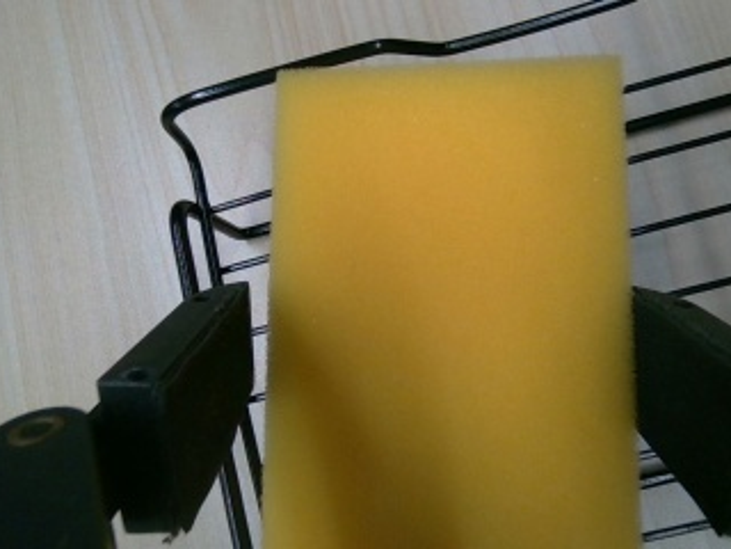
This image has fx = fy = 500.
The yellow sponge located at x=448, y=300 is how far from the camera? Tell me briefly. The yellow sponge located at x=448, y=300 lies at roughly 0.087 m from the camera.
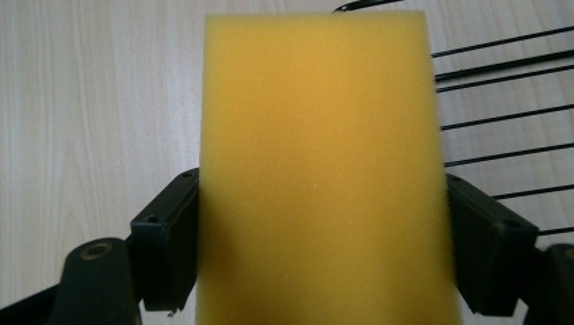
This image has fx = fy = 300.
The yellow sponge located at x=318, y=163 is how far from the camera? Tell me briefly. The yellow sponge located at x=318, y=163 lies at roughly 0.075 m from the camera.
